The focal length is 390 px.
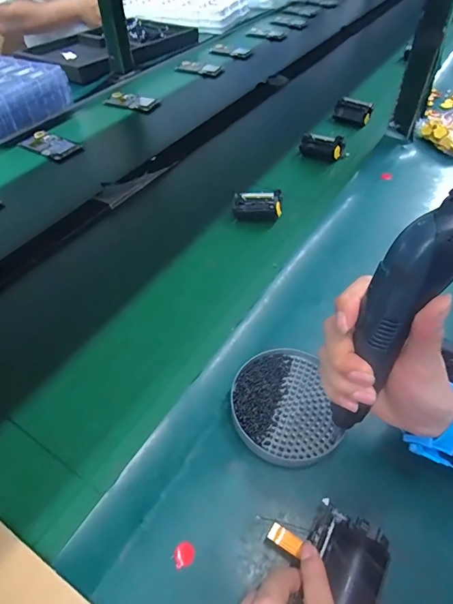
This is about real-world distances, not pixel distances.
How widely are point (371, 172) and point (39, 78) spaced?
66.9cm

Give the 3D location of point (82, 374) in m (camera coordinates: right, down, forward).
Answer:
(-0.162, 0.081, 0.437)

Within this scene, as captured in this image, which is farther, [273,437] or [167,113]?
[167,113]

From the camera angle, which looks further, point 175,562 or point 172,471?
point 172,471

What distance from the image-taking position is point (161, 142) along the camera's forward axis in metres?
1.028

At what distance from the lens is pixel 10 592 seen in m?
0.295

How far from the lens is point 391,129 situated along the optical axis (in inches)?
28.33

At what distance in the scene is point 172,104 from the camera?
100.1 cm

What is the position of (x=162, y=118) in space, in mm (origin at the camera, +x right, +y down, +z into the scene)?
(-165, -471, 1000)

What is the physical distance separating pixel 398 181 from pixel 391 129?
0.478 feet

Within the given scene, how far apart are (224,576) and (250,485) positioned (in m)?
0.069

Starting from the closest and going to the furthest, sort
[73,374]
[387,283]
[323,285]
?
[387,283]
[73,374]
[323,285]

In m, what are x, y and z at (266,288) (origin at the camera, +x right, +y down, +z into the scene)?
(0.051, -0.017, 0.496)

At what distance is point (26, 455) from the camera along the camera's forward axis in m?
0.369

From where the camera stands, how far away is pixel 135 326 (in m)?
0.483

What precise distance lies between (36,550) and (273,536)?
19.1 centimetres

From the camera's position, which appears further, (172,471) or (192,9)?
(192,9)

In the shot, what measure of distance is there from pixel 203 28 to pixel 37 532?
1310mm

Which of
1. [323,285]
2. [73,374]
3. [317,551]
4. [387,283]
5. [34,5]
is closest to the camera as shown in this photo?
[387,283]

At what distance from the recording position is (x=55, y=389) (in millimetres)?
422

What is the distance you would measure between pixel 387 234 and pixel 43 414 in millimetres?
500

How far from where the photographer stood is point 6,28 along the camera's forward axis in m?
1.239

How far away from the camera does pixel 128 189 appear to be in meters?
0.634
